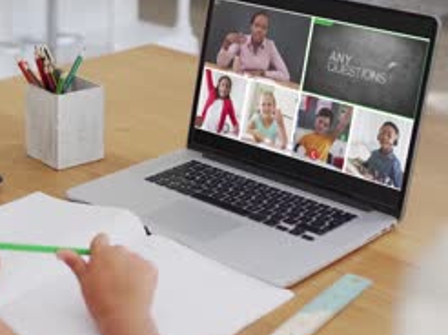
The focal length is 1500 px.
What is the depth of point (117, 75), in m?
2.417
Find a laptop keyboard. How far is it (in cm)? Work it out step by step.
Pixel: (254, 199)
Edge pixels: (146, 177), (352, 219)
Span in the image = √((352 − 146)² + (219 − 177)²) = 210 px
True span ≈ 26.2 cm
Depth = focal length × true span / span in the image = 1500 × 26.2 / 210 = 187.1 cm
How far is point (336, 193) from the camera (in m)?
1.874
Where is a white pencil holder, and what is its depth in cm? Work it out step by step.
Pixel: (66, 124)
Edge pixels: (44, 162), (88, 81)
Span in the image = √((88 − 44)² + (162 − 81)²) = 92 px
True span ≈ 12.4 cm
Depth = focal length × true span / span in the image = 1500 × 12.4 / 92 = 202.2 cm
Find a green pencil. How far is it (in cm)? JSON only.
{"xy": [15, 246], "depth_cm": 165.8}
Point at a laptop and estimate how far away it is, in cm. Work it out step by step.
Pixel: (286, 131)
Edge pixels: (181, 241), (403, 11)
Span in the image = √((403 − 181)² + (241 − 11)²) = 320 px
True span ≈ 39.7 cm
Depth = focal length × true span / span in the image = 1500 × 39.7 / 320 = 186.1 cm
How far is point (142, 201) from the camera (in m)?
1.889
